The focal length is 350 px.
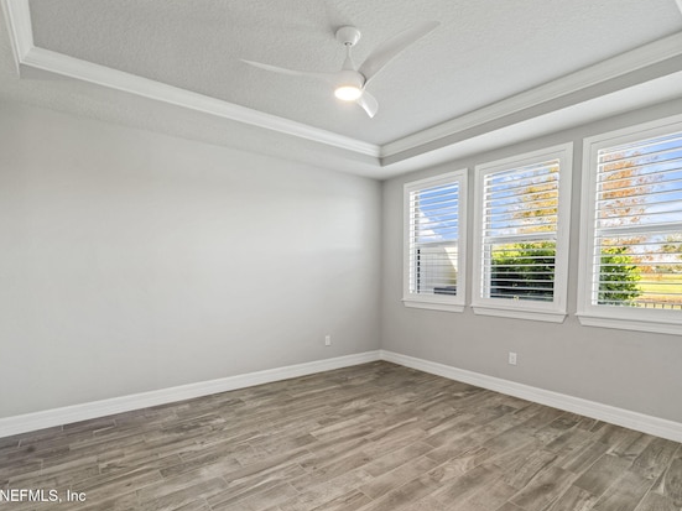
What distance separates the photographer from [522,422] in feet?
9.89

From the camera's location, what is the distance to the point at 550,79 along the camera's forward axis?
2.82 m

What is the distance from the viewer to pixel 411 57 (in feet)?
8.33

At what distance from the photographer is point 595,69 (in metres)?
2.60

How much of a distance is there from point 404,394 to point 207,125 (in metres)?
3.30

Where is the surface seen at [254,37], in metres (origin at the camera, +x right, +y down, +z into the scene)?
(-0.57, -1.43, 2.32)

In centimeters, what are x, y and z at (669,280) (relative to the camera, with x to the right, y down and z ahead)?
(255, 19, 272)

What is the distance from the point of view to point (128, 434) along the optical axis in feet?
9.24

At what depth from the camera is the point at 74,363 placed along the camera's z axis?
306cm

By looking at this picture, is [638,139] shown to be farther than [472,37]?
Yes

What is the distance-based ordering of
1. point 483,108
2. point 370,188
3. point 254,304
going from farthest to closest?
point 370,188 > point 254,304 > point 483,108

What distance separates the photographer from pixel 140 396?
131 inches

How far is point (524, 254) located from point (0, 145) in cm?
471

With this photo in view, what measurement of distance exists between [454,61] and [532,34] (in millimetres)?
511

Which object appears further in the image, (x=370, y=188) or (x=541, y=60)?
(x=370, y=188)

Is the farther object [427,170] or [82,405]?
[427,170]

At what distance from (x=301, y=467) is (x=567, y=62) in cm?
343

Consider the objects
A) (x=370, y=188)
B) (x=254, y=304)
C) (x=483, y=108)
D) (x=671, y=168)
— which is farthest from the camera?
(x=370, y=188)

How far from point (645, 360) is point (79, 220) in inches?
191

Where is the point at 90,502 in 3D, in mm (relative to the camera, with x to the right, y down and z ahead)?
(-1413, 1400, 2022)

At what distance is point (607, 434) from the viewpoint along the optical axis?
9.10ft

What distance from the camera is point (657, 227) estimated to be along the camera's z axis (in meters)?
2.74

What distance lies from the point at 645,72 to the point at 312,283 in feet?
11.8
